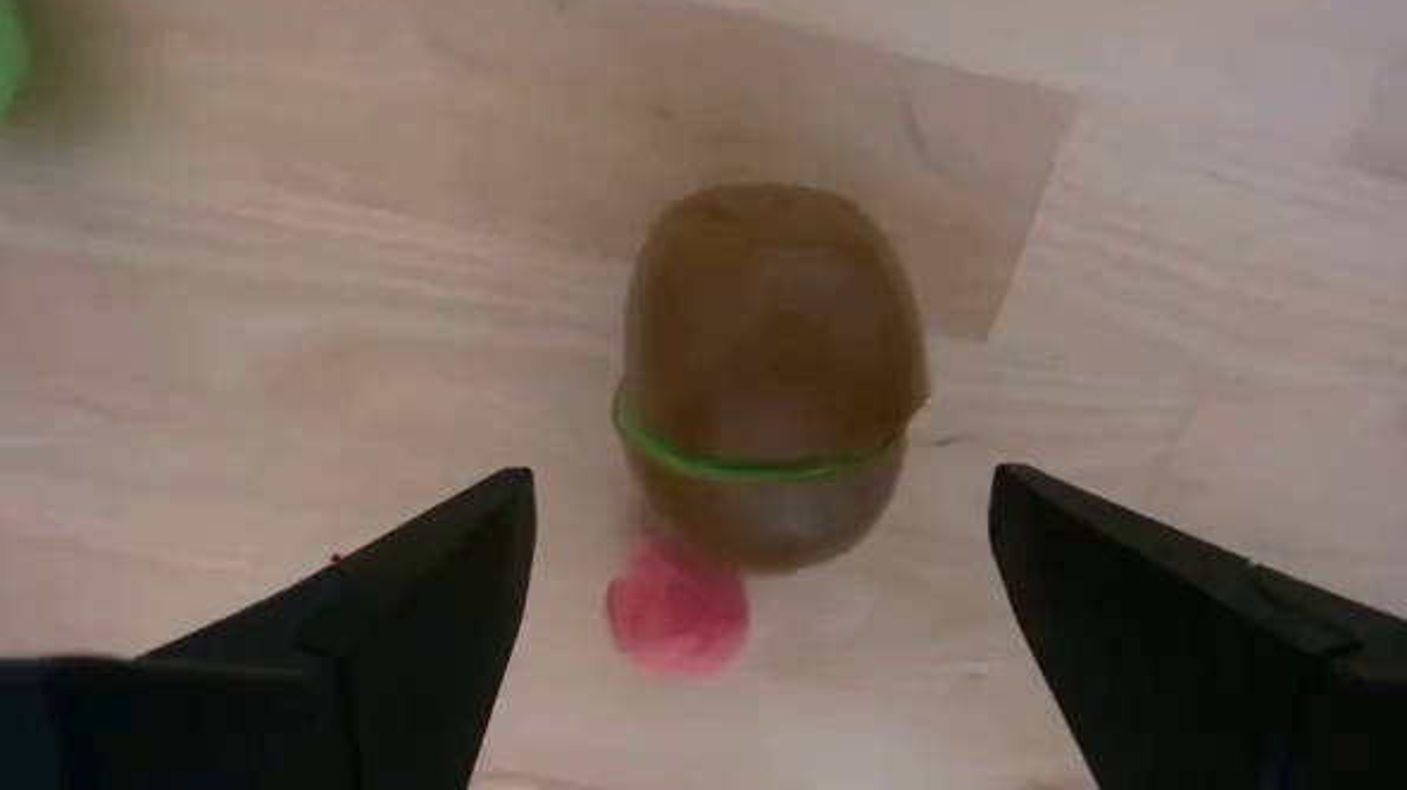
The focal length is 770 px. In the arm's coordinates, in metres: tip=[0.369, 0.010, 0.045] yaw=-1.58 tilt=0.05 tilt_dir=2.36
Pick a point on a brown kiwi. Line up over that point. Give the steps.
Brown kiwi: at (765, 374)
Going straight down, the gripper lands at: (760, 477)
Error right in the picture ~ 0.000 m
Error up in the picture ~ 0.015 m
Picture right, in the arm's axes = (cos(yaw), sin(yaw)) = (cos(-1.58), sin(-1.58)) = (-0.009, -1.000)
Picture up, in the arm's axes = (-sin(yaw), cos(yaw)) = (1.000, -0.009)
Move = error right * picture right + error up * picture up = 0.000 * (-0.009, -1.000) + 0.015 * (1.000, -0.009) = (0.015, 0.000) m
Goal = tip + move = (0.369, 0.010) + (0.015, 0.000) = (0.384, 0.010) m
Distance to move = sqrt(0.015**2 + 0.000**2) = 0.015 m
Lined up before the move (within 0.02 m)? 0.015 < 0.02, so yes
